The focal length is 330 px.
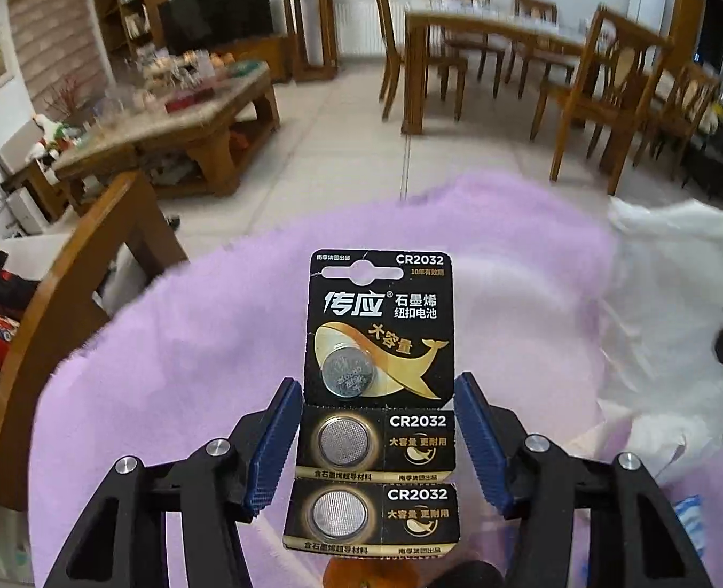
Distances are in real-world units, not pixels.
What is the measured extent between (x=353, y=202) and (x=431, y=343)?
1.350 metres

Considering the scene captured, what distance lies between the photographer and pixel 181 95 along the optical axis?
3.988 ft

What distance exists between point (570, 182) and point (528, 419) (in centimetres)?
186.3

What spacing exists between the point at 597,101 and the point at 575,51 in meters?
0.288

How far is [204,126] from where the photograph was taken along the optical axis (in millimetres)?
1153

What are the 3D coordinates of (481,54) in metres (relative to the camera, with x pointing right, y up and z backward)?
(1.055, 2.189, -2.269)

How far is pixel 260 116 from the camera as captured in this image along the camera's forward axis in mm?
1774

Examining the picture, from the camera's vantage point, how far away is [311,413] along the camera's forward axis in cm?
11.3

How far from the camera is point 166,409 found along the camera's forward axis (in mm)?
148

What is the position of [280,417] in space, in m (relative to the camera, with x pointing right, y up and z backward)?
(-0.024, -0.036, -0.090)

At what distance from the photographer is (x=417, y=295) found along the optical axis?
0.426ft

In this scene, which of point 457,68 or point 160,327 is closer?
point 160,327

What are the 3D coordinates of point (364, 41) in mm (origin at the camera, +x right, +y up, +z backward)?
(-3, 2431, -2494)

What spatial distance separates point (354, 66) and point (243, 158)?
2.069 m

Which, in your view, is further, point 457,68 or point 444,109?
point 444,109

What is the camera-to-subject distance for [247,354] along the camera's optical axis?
166 millimetres

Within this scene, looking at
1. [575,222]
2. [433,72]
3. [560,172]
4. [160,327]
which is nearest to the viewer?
[160,327]

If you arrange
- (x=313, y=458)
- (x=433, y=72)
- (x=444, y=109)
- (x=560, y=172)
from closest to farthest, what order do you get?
(x=313, y=458) → (x=560, y=172) → (x=444, y=109) → (x=433, y=72)

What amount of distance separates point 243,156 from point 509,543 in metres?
1.809

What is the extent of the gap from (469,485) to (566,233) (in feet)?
0.629

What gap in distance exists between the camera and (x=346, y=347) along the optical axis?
0.123 m

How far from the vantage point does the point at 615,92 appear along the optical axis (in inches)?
39.90

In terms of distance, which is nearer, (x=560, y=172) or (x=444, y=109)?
(x=560, y=172)
